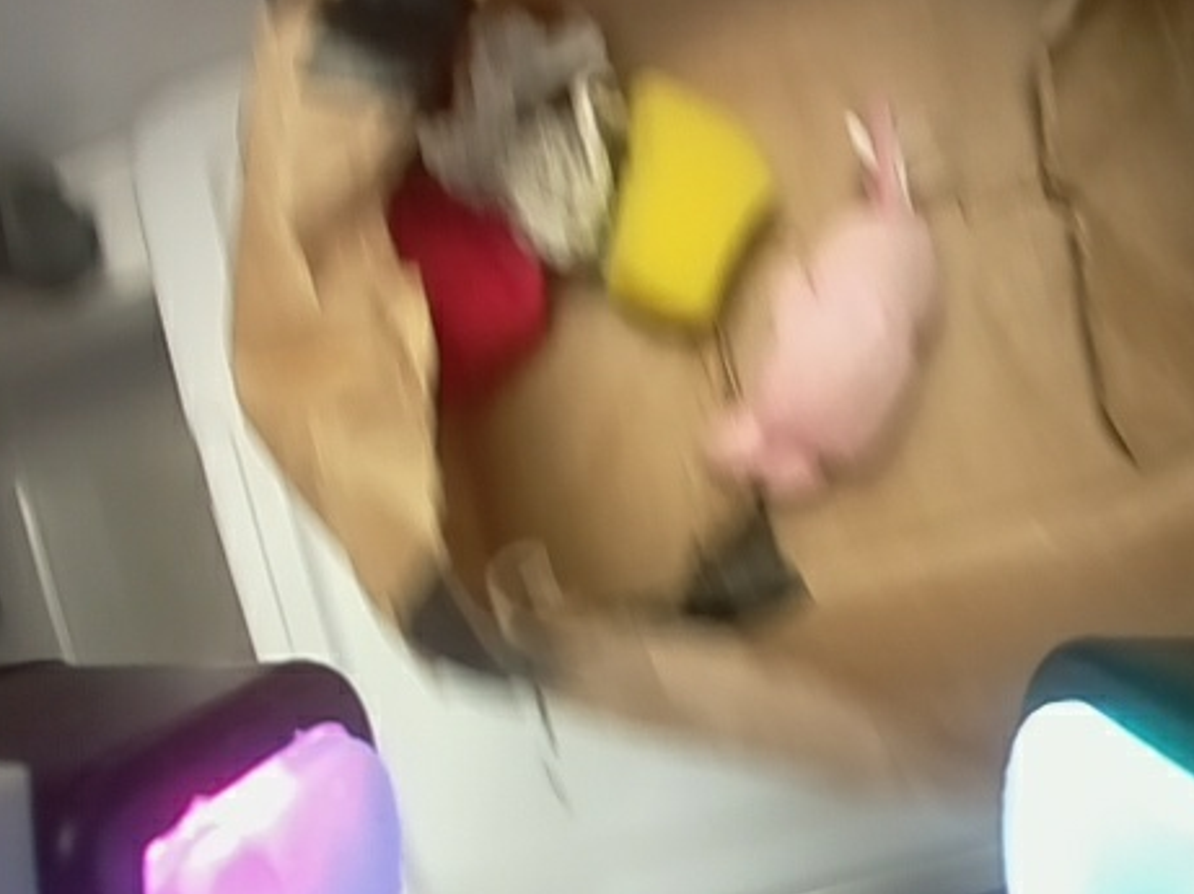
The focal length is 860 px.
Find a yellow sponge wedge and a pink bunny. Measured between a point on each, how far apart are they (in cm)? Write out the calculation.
Yellow sponge wedge: pixel (698, 190), depth ≈ 21.7 cm
Pink bunny: pixel (853, 312), depth ≈ 20.7 cm
Gap across the image ≈ 4.9 cm
Depth gap = 21.7 - 20.7 = 1.0 cm
Distance = √(gap across the image² + depth gap²) = √(4.9² + 1.0²) = 5.0 cm
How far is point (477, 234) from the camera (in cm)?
21.9
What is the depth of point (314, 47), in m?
0.15
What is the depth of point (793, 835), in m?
0.25
